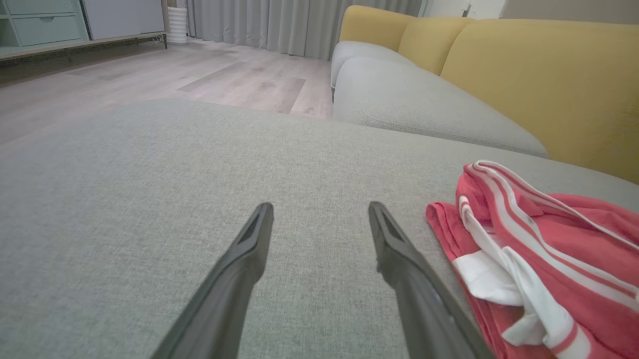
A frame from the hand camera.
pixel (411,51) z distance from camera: 206.5 centimetres
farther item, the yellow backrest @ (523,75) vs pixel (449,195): The yellow backrest @ (523,75)
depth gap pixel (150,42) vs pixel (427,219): 236.8 centimetres
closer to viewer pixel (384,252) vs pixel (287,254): Pixel (384,252)
